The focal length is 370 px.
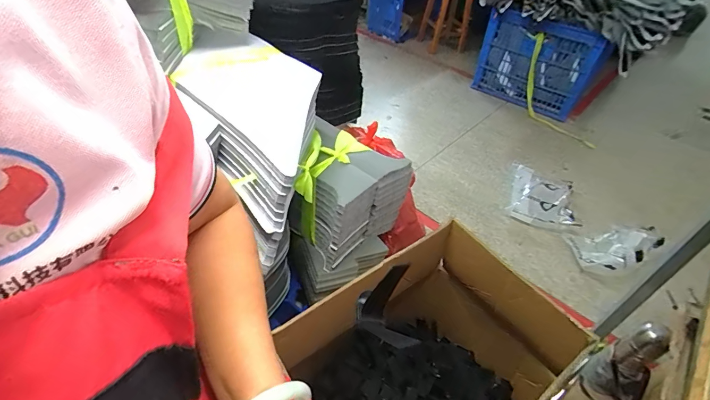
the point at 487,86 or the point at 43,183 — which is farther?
the point at 487,86

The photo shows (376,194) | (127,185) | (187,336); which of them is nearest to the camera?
(127,185)

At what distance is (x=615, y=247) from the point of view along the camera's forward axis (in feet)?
4.628

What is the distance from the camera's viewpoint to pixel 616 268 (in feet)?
4.047

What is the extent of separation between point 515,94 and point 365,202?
5.931 ft

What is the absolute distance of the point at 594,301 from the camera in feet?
4.181

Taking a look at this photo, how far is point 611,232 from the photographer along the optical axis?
1.433m

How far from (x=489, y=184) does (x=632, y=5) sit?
1289 millimetres

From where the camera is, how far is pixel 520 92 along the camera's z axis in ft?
7.241

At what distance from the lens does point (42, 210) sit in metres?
0.143

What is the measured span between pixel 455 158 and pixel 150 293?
176.8 cm

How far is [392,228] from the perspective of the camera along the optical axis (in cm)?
104.6

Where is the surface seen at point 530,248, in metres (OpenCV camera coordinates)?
(0.678, 0.188, 1.444)

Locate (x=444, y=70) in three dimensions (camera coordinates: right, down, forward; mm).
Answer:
(606, -876, 2532)

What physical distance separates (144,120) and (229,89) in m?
0.617

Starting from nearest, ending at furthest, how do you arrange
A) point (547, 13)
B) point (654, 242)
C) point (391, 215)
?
point (391, 215) < point (654, 242) < point (547, 13)

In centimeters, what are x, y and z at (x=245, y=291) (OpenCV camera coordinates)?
(-9.3, 7.8, 31.7)

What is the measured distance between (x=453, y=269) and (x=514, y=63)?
170.3 centimetres

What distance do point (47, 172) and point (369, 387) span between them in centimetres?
80.8

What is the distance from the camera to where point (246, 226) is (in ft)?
1.167

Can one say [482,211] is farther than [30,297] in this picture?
Yes

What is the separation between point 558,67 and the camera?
201.3cm

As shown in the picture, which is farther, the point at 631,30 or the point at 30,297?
the point at 631,30
